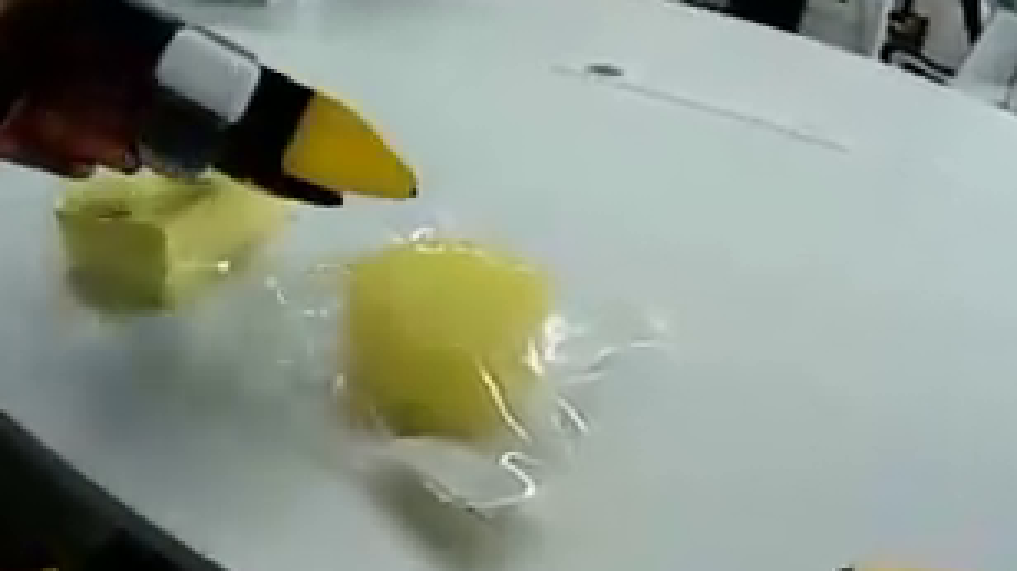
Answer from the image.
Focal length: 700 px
What does the rounder block seen at (450, 331) measure across? Round it.
Answer: 7 centimeters.
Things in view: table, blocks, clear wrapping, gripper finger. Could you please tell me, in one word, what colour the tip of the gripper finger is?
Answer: Yellow
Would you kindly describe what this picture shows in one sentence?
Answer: A gripper finger with a yellow tip reaches over a white table holding yellowish blocks, with clear, shiny wrapping around the nearer one.
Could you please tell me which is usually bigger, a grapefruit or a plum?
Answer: A grapefruit is usually bigger than a plum.
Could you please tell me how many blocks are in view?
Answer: There are two blocks in view.
